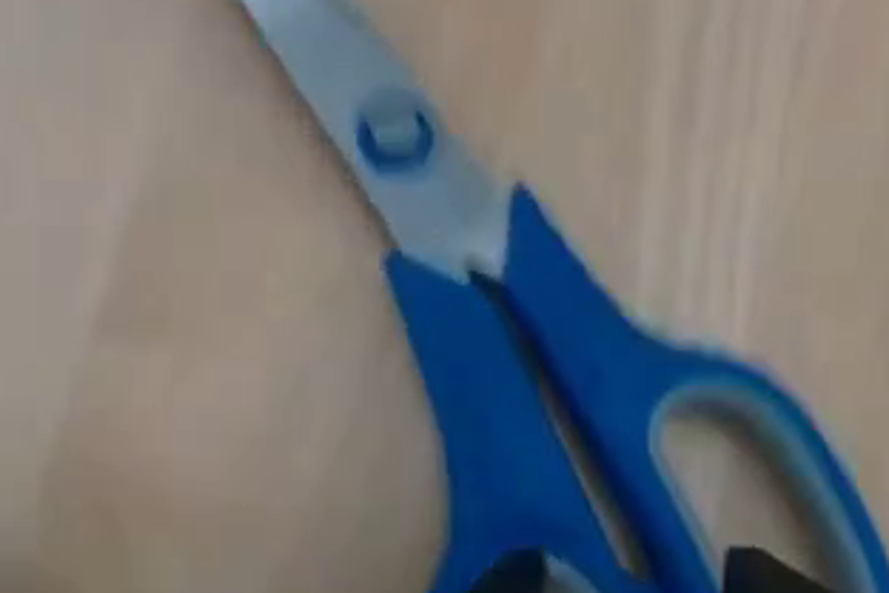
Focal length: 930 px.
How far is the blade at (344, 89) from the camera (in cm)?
13.4
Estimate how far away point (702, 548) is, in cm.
13.2
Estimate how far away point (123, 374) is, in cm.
12.7
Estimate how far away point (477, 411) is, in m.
0.129
